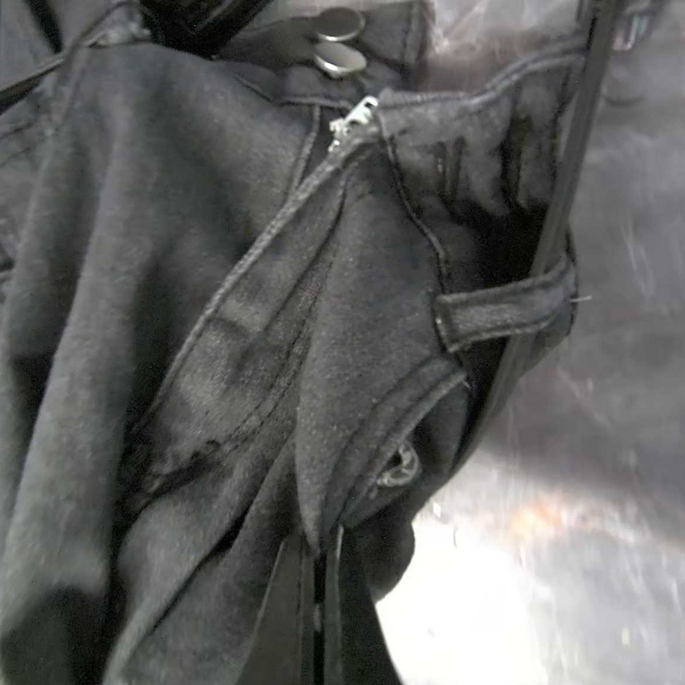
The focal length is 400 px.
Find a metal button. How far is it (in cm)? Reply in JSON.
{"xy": [340, 60], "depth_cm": 12.7}
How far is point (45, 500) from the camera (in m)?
0.109
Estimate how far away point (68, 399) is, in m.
0.109
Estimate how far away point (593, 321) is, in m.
0.120
